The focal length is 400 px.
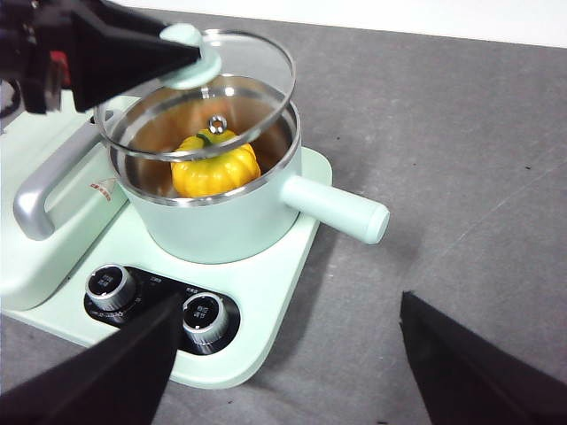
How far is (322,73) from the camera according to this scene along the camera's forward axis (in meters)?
0.623

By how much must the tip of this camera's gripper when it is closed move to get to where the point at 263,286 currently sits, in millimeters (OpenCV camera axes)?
(-23, 32, 205)

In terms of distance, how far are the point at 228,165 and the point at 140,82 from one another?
0.108 m

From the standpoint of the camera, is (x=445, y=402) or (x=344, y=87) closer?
(x=445, y=402)

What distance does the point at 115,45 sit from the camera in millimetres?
244

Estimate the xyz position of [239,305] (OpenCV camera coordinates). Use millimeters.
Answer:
(-41, 76, 318)

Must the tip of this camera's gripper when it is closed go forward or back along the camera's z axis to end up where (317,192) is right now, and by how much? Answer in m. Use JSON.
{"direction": "forward", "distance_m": 0.181}

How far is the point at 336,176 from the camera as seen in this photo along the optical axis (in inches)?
18.90

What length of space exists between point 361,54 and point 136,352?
646mm

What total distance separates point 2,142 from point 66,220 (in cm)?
16.2

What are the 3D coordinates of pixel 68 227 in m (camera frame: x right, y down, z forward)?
(-0.187, 0.014, 0.338)

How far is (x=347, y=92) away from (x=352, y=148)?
12.2 cm

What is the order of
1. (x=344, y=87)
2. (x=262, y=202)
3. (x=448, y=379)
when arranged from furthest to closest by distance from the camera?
(x=344, y=87)
(x=262, y=202)
(x=448, y=379)

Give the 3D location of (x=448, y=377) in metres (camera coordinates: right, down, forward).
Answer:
(0.036, 0.038, 0.091)

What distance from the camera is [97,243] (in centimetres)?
36.3

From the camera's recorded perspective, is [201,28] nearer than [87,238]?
No

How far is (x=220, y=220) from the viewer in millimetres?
299

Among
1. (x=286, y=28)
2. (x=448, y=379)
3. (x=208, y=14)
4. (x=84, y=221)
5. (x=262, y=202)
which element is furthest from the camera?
(x=208, y=14)

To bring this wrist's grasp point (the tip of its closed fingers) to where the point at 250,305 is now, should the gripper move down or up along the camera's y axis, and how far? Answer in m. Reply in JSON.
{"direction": "down", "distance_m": 0.045}

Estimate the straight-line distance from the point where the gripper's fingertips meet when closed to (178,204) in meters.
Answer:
0.184

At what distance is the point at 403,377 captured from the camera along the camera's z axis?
12.97 inches

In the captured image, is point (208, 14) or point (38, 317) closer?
point (38, 317)

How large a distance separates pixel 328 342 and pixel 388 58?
473mm

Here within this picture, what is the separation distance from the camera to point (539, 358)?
1.087 ft

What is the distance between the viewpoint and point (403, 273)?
39.0cm

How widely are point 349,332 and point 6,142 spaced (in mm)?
402

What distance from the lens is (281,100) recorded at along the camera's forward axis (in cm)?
33.8
